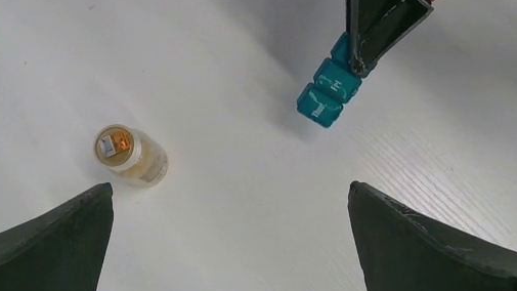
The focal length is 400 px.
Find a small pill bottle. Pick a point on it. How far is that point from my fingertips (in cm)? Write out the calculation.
Where the fingertips would meet: pixel (230, 192), depth ≈ 14.9 cm
Small pill bottle: pixel (126, 151), depth ≈ 34.8 cm
Ahead = object depth − fingertip depth = 34.8 − 14.9 = 19.9 cm
Right of the fingertips ≈ -9.4 cm
Down from the fingertips ≈ -1.2 cm
Straight-line distance = √(ahead² + right² + down²) = √(19.9² + (-9.4)² + (-1.2)²) = 22.0 cm
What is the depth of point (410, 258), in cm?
9.7
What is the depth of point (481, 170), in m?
0.406
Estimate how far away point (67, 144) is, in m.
0.455
